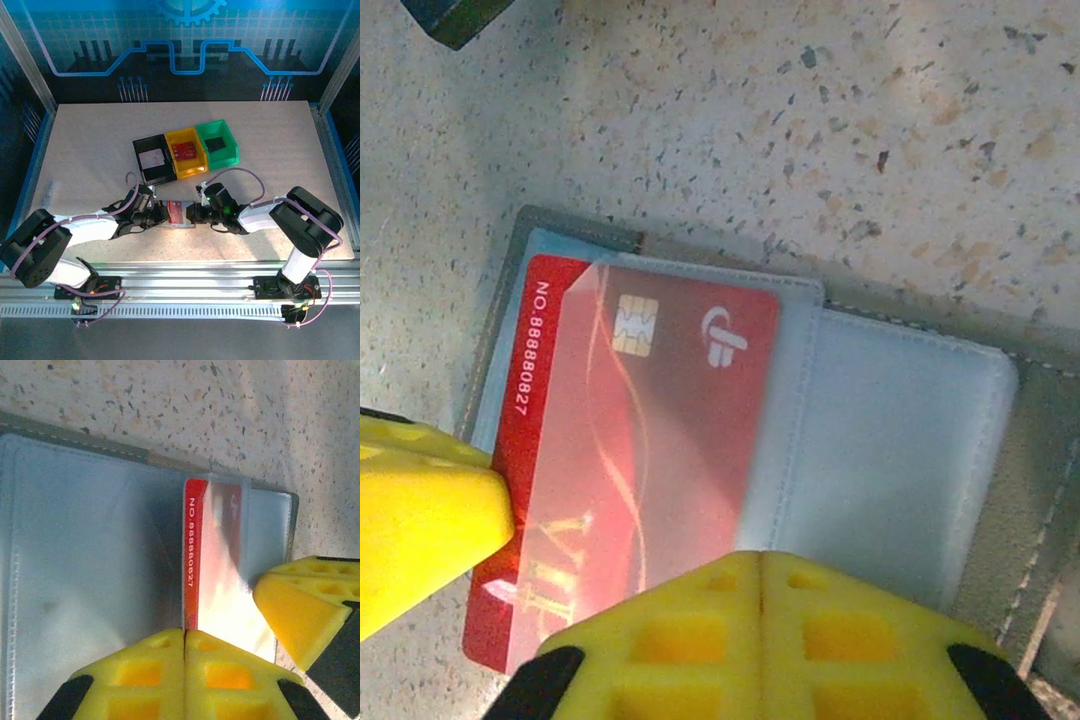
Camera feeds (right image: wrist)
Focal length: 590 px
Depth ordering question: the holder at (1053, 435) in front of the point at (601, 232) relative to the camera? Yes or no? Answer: Yes.
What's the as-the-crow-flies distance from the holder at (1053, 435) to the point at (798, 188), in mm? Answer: About 62 mm.
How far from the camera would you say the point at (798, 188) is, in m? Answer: About 0.110 m.
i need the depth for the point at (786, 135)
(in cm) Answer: About 11.3 cm.
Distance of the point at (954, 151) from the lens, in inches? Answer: About 3.5 in.
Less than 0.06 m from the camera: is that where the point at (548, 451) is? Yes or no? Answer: No.
